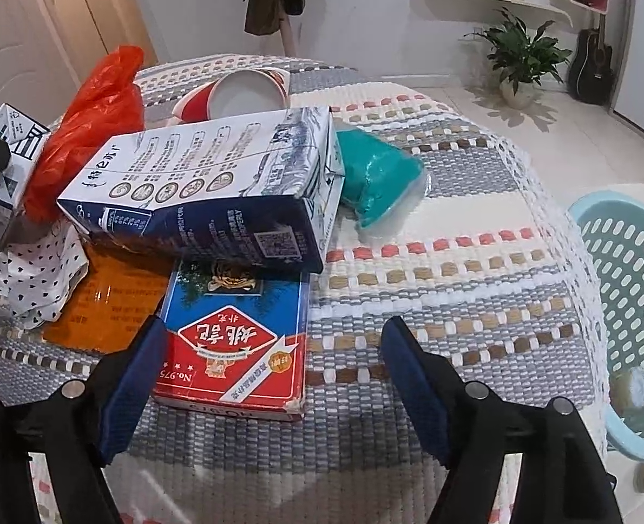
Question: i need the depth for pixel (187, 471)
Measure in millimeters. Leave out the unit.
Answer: 103

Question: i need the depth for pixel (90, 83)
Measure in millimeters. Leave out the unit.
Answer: 153

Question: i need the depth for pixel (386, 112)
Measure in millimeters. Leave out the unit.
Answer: 211

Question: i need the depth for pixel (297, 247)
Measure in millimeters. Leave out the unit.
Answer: 110

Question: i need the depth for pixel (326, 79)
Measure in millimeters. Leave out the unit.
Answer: 243

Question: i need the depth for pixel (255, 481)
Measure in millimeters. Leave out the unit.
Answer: 102

